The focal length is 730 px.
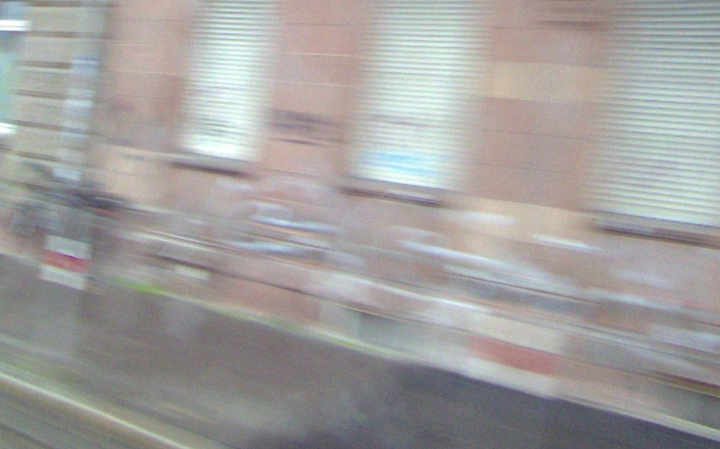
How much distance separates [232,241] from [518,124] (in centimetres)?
296

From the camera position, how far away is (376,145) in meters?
6.99

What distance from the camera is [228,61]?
7673mm

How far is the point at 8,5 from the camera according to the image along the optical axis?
9279 mm

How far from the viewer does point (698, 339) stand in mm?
5735

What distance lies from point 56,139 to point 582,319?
19.5 feet

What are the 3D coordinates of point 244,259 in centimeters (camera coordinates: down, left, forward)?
(33, 114, 715)

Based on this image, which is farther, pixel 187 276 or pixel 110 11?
pixel 110 11

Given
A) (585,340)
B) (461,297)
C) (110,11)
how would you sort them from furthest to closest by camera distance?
(110,11) > (461,297) > (585,340)

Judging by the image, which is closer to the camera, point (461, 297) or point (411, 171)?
point (461, 297)

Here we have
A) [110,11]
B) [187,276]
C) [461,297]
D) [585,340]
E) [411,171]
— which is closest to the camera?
[585,340]

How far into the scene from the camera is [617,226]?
593 cm

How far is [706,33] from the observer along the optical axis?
592cm

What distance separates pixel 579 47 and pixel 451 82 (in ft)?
3.79

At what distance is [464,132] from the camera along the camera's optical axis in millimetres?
6637

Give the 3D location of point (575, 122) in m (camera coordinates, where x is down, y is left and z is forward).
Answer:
(-0.79, -1.69, 6.03)

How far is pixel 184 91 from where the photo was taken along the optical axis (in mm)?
7716

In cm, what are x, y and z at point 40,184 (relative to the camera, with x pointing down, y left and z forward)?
(-44, 379, 831)

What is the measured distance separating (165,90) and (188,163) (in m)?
0.84

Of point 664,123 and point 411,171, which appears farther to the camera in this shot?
point 411,171

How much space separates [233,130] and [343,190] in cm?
156

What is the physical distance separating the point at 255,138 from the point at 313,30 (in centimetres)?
127

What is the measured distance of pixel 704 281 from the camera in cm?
575
